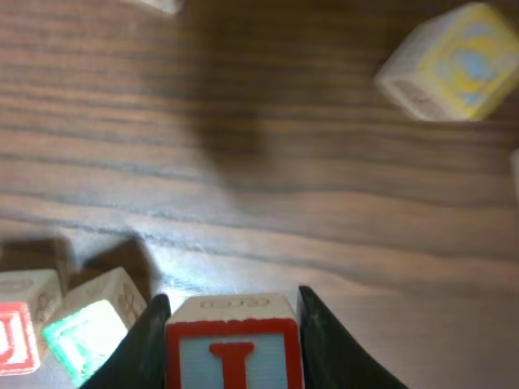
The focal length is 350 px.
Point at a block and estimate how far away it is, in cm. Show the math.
Pixel: (230, 333)
Opposite edges: (167, 341), (298, 341)
Size in the image = 298 - 167 = 131 px
Real size ~ 2.8 cm
Depth = focal length * real size / size in the image = 350 * 2.8 / 131 = 7.5 cm
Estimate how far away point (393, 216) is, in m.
0.164
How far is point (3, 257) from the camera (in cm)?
15.8
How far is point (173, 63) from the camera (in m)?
0.144
